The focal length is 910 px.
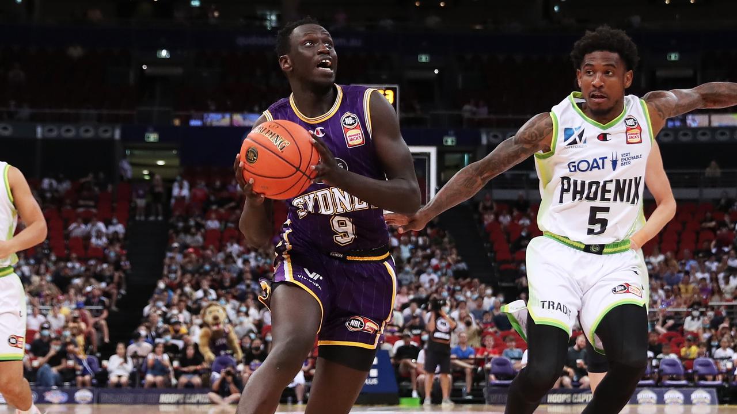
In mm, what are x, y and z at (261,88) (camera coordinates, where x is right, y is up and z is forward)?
(-3765, 4171, 32031)

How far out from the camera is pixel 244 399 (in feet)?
13.6

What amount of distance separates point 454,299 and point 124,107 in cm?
1644

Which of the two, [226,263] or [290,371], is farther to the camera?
[226,263]

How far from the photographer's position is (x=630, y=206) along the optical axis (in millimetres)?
5312

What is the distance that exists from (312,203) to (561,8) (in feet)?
112

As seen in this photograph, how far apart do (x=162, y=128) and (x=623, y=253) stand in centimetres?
2506

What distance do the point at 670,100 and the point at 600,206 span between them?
0.93 meters

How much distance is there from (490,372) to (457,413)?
2.77 m

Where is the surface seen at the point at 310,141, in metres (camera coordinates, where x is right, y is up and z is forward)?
(-0.27, 0.31, 4.31)

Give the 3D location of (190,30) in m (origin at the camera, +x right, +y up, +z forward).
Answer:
(-6.32, 6.30, 32.31)

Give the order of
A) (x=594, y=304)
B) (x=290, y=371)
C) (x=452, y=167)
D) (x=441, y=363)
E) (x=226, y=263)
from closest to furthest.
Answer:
(x=290, y=371), (x=594, y=304), (x=441, y=363), (x=226, y=263), (x=452, y=167)

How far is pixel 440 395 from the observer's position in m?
15.9

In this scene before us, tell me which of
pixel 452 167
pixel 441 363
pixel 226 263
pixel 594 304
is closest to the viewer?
pixel 594 304

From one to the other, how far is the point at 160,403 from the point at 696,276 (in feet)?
41.7

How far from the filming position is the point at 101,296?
65.0ft

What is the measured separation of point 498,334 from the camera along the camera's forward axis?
17.3 meters

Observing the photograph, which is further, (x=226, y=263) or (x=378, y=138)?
(x=226, y=263)

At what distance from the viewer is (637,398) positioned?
15938 mm

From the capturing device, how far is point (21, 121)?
94.2 feet

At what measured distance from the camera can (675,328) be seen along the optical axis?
1877cm

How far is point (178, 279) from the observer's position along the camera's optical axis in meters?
20.6

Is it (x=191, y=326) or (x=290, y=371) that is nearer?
(x=290, y=371)
